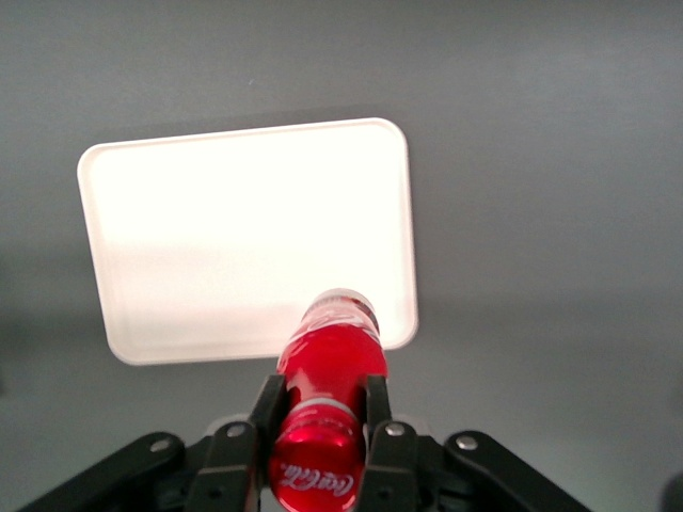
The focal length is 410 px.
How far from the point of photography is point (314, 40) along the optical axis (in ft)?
1.489

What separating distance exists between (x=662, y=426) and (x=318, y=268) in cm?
48.2

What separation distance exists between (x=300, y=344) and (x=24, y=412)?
1.821ft

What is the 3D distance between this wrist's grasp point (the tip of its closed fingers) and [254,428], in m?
0.043

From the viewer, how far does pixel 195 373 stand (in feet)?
1.705

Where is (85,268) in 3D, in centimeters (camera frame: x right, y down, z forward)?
(-31.9, 1.4, 50.0)

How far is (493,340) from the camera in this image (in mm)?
505

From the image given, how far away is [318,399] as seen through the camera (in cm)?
14.5

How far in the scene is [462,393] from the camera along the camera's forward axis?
0.517 m

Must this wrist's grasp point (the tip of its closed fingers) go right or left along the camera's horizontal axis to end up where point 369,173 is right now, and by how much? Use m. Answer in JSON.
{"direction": "right", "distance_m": 0.037}

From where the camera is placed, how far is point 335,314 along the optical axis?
0.727ft

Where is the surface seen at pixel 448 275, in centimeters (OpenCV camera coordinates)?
(12.3, 2.3, 49.3)

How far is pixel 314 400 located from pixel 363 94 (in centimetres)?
39.6

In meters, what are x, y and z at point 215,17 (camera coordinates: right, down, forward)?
(-0.146, -0.265, 0.452)

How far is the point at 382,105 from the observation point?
1.521 feet

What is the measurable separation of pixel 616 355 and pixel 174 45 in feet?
2.104

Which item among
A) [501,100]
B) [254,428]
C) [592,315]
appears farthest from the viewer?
[592,315]

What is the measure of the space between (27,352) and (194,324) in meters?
0.223

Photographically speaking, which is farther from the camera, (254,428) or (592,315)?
(592,315)

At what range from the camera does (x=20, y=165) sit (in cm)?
48.2

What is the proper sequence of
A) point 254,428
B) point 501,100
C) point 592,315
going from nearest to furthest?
point 254,428
point 501,100
point 592,315

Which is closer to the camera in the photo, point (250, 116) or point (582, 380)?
point (250, 116)

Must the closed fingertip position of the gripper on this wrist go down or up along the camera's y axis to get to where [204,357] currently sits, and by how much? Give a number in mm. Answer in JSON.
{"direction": "down", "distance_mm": 74}

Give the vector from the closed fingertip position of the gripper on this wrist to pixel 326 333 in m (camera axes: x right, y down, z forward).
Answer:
(0.000, -0.018, 0.035)

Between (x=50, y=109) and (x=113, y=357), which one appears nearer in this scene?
(x=50, y=109)

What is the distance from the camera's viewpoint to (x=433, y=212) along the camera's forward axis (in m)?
0.482

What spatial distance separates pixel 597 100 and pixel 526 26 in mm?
115
